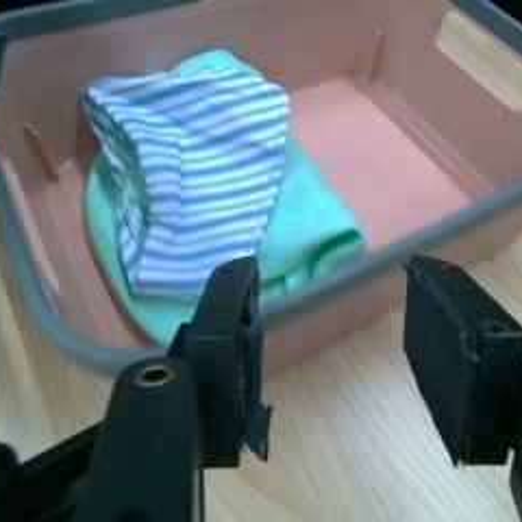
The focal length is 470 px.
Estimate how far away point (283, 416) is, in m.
0.215
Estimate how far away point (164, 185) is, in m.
0.229
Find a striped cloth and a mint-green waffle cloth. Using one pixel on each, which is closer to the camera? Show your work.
Striped cloth: at (190, 127), depth: about 25.1 cm
Mint-green waffle cloth: at (314, 233), depth: about 22.4 cm
Compare the depths: 22.4 < 25.1
Closer to the camera: mint-green waffle cloth
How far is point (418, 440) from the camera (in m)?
0.214
